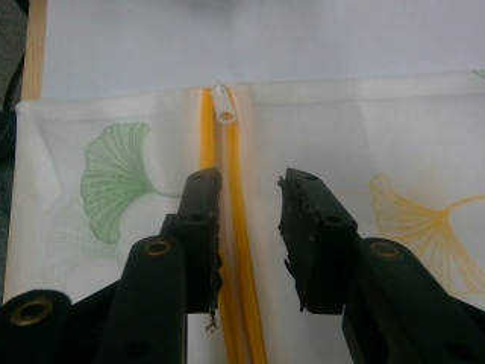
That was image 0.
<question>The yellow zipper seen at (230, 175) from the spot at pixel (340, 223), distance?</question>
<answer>It's about 8.0 cm.</answer>
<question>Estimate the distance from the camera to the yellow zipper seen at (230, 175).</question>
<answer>The depth is 15.0 cm.</answer>
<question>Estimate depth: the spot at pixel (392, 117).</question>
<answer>16.8 cm, roughly.</answer>
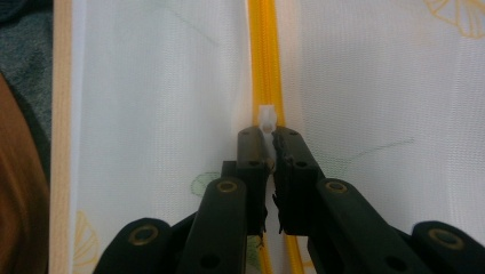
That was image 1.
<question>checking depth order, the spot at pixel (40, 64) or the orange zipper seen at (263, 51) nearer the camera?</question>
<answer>The orange zipper seen at (263, 51) is the nearer one.</answer>
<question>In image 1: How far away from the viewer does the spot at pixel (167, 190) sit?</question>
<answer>10.5 cm.</answer>
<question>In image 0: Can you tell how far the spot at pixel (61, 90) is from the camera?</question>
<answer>Roughly 15.8 cm.</answer>
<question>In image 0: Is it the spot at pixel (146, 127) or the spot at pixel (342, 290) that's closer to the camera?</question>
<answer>Should be the spot at pixel (342, 290).</answer>
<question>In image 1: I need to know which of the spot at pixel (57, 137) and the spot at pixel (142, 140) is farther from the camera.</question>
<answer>The spot at pixel (57, 137) is the more distant one.</answer>
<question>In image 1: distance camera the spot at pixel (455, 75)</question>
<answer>Estimated at 12.8 cm.</answer>
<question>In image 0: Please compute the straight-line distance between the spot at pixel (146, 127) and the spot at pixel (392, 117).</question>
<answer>Somewhere around 12.0 cm.</answer>
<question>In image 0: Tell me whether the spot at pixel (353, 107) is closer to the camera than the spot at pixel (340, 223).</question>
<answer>no</answer>
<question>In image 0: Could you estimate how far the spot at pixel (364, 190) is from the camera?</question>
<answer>Roughly 15.4 cm.</answer>
